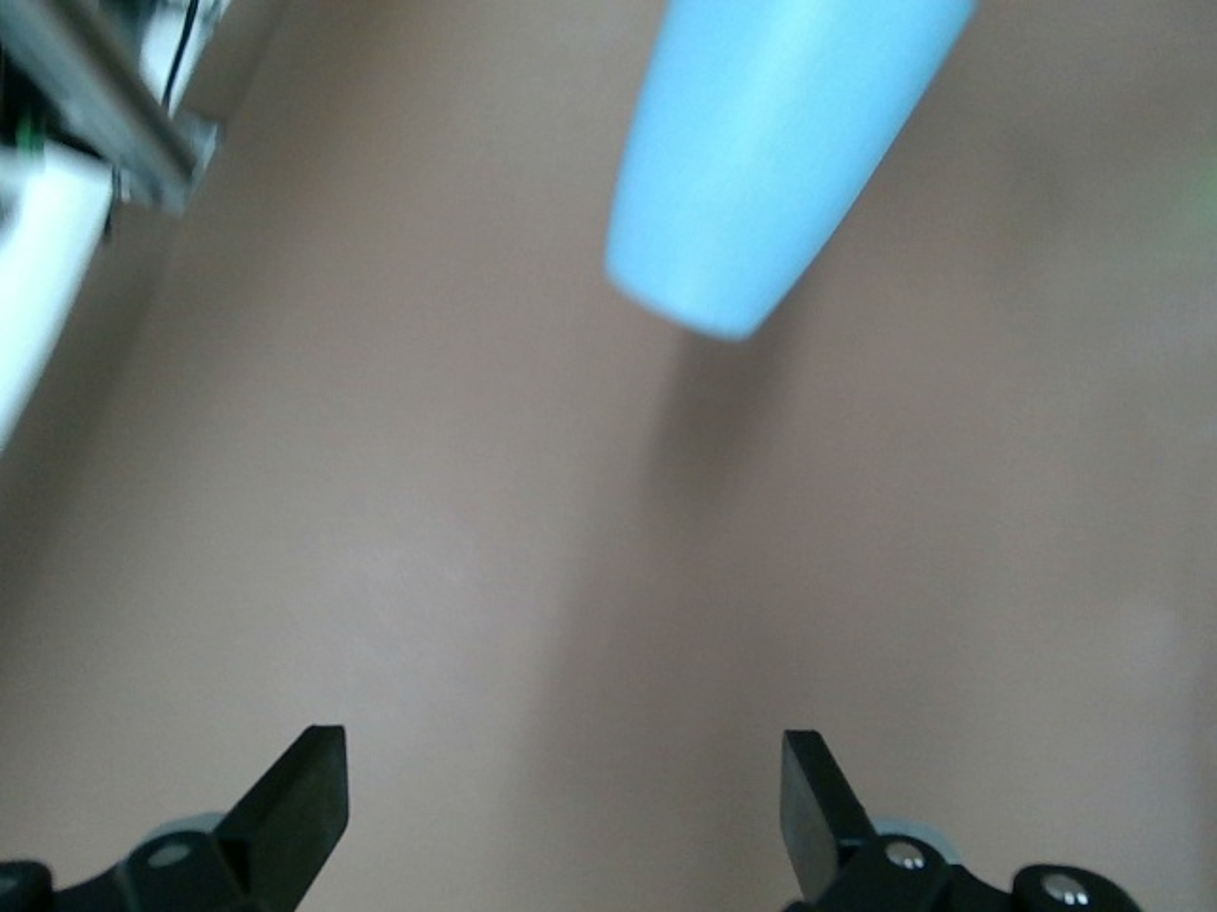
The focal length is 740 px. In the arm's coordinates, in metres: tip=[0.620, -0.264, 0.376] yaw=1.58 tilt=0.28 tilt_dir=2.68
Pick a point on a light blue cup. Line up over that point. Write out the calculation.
Light blue cup: pixel (774, 103)
Going straight down, the gripper lands at: (535, 635)
Offset right in the picture ≈ 0.068 m
Offset up in the picture ≈ 0.181 m
Picture right, in the arm's axes = (cos(yaw), sin(yaw)) = (cos(1.58), sin(1.58)) = (-0.009, 1.000)
Picture up, in the arm's axes = (-sin(yaw), cos(yaw)) = (-1.000, -0.009)
Move = offset right × picture right + offset up × picture up = 0.068 × (-0.009, 1.000) + 0.181 × (-1.000, -0.009) = (-0.182, 0.066) m
Goal = tip + move = (0.620, -0.264) + (-0.182, 0.066) = (0.438, -0.198) m
Length of the move = √((-0.182)² + 0.066²) = 0.194 m
Lined up before moving (within 0.02 m)? 0.194 ≥ 0.02, so no
